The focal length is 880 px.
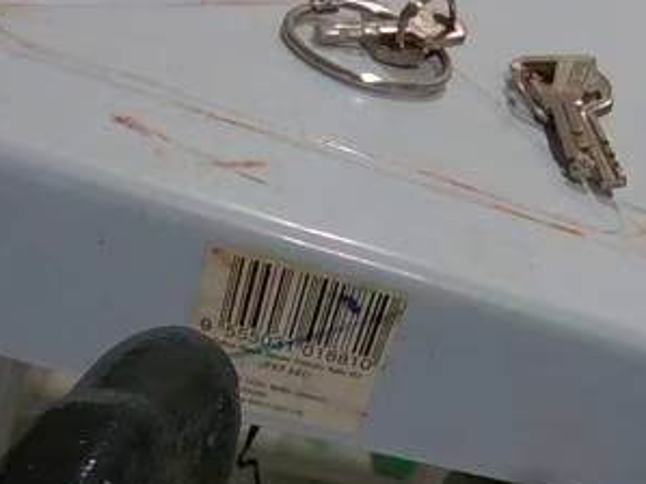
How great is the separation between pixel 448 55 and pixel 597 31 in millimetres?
109

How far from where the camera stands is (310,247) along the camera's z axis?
0.154 meters

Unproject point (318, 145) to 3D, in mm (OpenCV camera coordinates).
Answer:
(0, -19, 182)

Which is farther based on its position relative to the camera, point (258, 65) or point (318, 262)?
point (258, 65)

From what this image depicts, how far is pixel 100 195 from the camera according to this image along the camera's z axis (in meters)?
0.152

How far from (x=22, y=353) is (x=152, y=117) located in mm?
48

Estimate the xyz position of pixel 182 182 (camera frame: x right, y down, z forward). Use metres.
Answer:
(-0.023, -0.010, 0.156)

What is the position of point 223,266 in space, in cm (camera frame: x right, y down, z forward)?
(-1.6, 0.5, 15.6)

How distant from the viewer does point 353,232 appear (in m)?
0.159

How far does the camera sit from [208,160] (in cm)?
16.5

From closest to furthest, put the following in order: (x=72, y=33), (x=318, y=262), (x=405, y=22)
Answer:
(x=318, y=262), (x=72, y=33), (x=405, y=22)

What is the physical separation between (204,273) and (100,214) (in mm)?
19

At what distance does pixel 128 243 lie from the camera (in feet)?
0.509

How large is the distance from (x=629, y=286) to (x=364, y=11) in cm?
11.0

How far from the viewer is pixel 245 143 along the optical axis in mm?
174

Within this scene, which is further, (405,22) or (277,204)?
(405,22)

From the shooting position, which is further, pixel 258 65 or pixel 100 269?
pixel 258 65

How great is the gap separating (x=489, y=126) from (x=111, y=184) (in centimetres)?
9.9

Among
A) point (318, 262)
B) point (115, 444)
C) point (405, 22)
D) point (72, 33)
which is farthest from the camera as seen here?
point (405, 22)

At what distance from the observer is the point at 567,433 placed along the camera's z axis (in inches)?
6.56

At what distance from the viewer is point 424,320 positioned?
158 millimetres

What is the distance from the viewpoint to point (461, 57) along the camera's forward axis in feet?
0.816

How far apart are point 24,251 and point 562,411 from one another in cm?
10.1
